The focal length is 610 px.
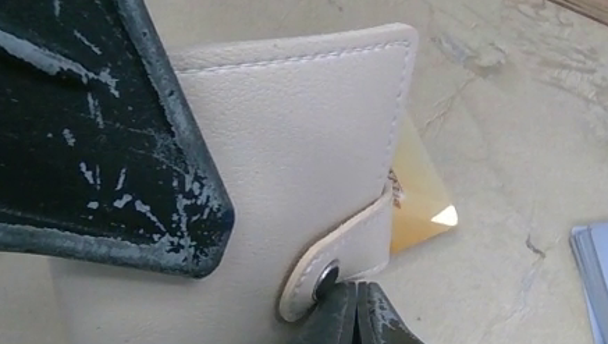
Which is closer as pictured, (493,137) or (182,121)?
(182,121)

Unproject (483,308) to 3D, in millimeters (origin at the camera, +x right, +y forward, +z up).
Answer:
(86, 280, -65)

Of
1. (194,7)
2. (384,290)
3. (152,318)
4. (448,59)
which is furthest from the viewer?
(448,59)

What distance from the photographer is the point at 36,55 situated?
0.244 feet

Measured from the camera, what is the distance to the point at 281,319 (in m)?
0.123

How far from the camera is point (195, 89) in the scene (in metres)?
0.096

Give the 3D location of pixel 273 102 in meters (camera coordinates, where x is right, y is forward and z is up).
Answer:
(-0.005, 0.106, 0.012)

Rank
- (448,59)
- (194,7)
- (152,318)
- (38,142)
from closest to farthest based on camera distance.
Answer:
(38,142) < (152,318) < (194,7) < (448,59)

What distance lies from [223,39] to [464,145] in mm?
132

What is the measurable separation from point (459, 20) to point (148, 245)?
289 mm

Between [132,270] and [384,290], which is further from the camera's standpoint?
[384,290]

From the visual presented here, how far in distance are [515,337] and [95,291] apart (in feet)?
0.770

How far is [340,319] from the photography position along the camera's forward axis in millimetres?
111

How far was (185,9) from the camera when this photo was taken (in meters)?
0.297

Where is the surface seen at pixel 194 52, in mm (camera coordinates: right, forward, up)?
(-17, 96, 18)

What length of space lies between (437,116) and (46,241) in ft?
0.845

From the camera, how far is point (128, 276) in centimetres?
9.8

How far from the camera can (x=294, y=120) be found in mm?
110

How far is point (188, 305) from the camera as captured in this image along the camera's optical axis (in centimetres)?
10.6

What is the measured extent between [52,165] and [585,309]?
0.936ft

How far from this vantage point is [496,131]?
319 mm

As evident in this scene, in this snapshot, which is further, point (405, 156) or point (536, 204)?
point (536, 204)

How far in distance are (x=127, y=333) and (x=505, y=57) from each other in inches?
11.52
